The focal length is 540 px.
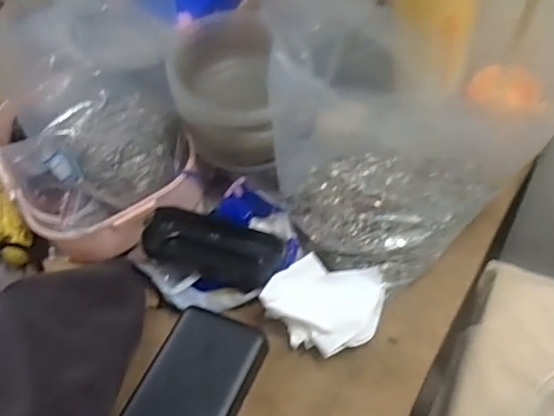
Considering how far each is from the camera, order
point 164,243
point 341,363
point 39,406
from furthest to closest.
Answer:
point 164,243
point 341,363
point 39,406

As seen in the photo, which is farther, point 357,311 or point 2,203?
point 2,203

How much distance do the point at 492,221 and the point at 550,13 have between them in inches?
7.82

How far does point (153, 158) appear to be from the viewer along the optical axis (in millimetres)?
483

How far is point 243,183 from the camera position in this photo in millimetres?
469

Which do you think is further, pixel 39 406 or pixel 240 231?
pixel 240 231

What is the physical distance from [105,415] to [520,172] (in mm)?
407

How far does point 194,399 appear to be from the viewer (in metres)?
0.393

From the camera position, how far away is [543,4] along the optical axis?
18.47 inches

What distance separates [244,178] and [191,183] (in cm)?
5.9

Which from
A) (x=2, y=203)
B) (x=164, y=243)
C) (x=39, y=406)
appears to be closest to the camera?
(x=39, y=406)

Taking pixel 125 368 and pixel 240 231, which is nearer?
pixel 125 368

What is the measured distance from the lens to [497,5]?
48.0 centimetres

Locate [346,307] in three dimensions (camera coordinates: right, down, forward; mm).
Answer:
(54, 76, 409)

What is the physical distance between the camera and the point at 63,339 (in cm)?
41.2

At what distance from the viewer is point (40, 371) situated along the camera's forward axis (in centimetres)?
39.5

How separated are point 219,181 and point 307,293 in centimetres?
17.2

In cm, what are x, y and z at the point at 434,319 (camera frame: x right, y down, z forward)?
(12.9, 9.1, 43.0)

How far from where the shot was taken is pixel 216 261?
1.526ft

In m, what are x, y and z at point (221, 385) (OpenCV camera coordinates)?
(-0.038, 0.130, 0.403)

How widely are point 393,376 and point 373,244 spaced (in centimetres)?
10.2

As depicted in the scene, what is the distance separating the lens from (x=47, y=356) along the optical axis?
15.82 inches

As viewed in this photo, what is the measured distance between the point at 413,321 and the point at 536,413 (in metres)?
0.116
